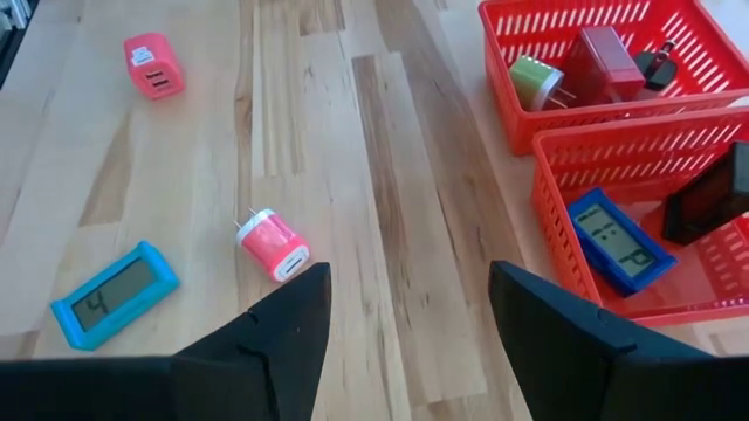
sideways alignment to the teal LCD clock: left 17.6cm
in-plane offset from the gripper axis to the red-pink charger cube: left 19.4cm, up 5.8cm
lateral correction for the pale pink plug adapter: left 7.5cm
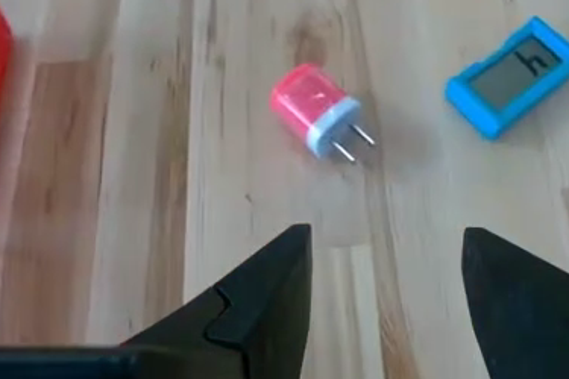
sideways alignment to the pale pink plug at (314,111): left 2.3cm
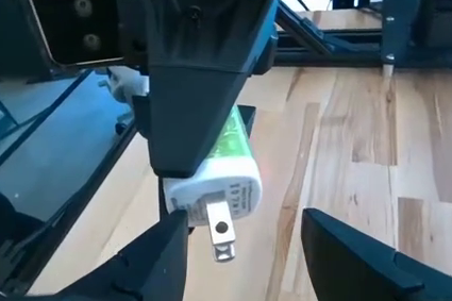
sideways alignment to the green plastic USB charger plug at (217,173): left 1.1cm
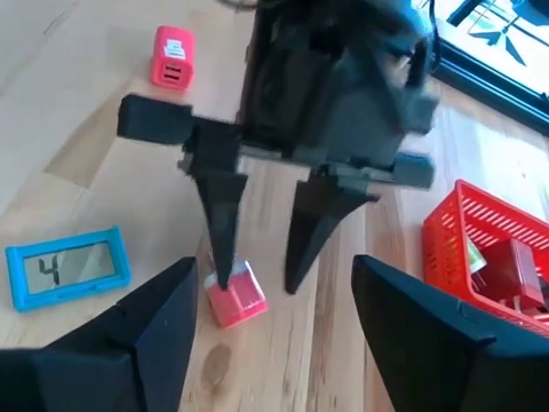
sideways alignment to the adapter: left 1.7cm
